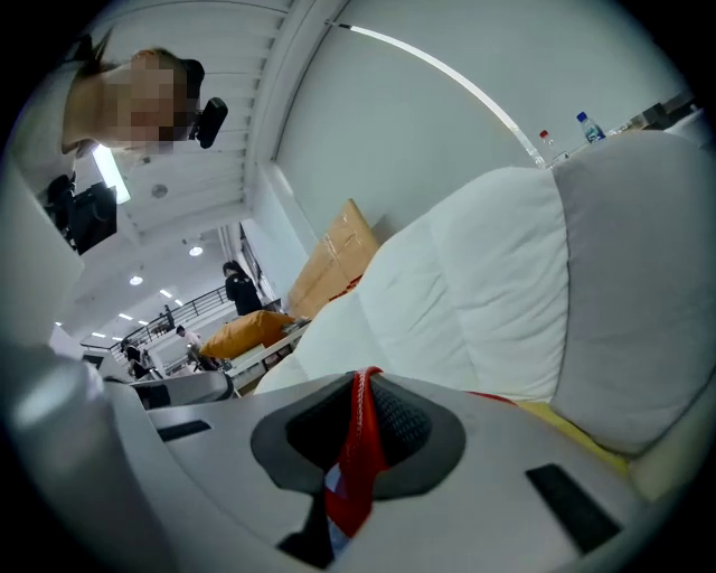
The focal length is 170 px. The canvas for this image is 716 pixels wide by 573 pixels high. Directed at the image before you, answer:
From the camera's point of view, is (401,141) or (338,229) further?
(338,229)

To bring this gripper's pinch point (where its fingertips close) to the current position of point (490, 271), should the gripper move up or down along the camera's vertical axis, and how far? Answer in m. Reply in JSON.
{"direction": "up", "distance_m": 0.079}

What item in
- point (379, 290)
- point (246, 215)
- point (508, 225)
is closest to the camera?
point (508, 225)

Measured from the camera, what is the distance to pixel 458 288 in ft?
0.84

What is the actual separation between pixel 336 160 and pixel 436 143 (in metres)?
0.88

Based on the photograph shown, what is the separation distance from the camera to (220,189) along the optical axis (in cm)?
206.0

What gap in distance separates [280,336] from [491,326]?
0.90 meters

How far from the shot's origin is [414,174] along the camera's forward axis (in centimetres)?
90.7

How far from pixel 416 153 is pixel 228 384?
4.113 ft

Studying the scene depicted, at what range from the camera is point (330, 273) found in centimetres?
152.5

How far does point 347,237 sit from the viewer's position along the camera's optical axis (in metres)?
1.18

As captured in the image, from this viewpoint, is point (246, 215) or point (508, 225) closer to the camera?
point (508, 225)

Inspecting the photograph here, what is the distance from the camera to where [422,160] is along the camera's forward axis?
83.6 cm

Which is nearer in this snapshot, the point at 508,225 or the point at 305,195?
the point at 508,225

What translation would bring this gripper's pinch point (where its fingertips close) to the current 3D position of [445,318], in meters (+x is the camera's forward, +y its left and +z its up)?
(0.157, -0.150, 0.004)

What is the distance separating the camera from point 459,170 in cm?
73.2

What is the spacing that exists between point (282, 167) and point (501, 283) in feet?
8.65

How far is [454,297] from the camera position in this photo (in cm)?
25.9

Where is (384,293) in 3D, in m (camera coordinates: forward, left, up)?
(0.366, -0.051, -0.010)

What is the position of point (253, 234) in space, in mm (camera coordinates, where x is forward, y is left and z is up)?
(3151, 2306, 1177)

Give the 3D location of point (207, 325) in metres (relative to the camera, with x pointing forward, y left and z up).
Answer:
(5.499, 6.409, -1.495)

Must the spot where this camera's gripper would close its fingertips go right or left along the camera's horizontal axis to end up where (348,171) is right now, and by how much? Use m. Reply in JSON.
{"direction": "left", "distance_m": 0.097}

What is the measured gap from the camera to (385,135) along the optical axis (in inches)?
35.19

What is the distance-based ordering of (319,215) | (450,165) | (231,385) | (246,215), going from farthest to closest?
(246,215) → (319,215) → (450,165) → (231,385)

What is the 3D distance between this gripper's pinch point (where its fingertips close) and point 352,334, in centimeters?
29.6

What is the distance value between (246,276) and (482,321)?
270.4 cm

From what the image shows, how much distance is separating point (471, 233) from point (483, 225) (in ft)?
0.08
